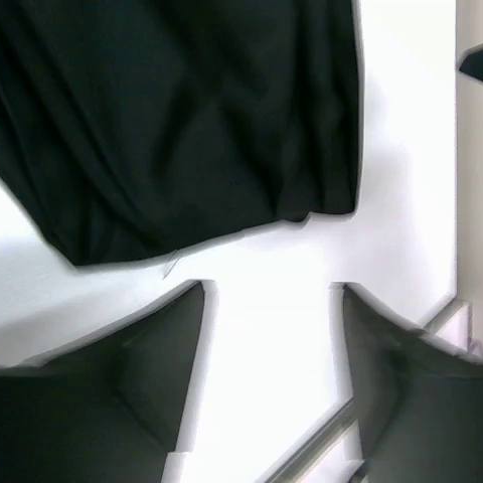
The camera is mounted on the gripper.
> whats the distance to the clothing near (153, 128) from the gripper fingers
(in inches) A rough figure will do. Tell me briefly.
Distance from the fingertips to the clothing near (153, 128): 6in.
